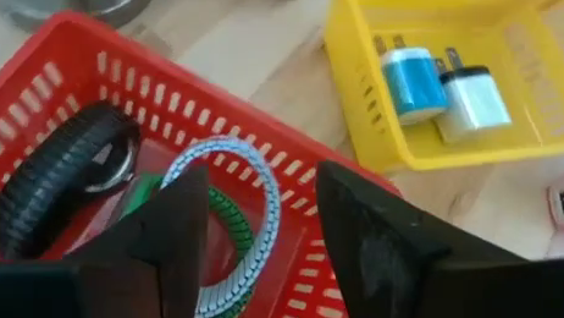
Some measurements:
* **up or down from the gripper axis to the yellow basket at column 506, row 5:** up
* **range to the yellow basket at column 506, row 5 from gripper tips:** 23 cm
